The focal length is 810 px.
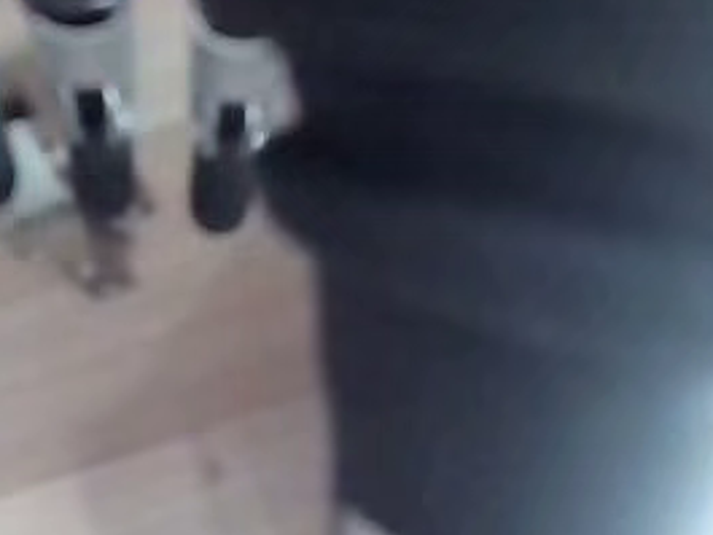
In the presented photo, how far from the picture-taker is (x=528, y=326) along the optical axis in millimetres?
70

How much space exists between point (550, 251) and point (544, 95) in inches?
0.42

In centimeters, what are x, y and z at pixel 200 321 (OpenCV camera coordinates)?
(-5.3, 1.7, 27.4)

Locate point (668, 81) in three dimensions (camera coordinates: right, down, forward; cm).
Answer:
(1.9, -1.1, 5.8)

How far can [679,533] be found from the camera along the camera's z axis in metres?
0.100

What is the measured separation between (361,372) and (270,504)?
1.327 ft

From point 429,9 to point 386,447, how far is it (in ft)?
0.188

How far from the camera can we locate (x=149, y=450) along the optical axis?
0.482 meters

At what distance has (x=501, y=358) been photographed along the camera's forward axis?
0.087 m

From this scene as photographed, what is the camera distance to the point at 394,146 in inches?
2.70

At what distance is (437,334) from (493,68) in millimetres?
36

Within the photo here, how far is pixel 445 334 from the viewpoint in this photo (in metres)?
0.087

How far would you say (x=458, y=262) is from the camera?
3.17 inches

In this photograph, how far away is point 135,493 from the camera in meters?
0.484

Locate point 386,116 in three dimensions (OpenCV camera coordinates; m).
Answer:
(0.002, -0.011, 0.065)

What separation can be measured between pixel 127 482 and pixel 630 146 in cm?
47.5

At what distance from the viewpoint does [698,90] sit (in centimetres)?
5.8
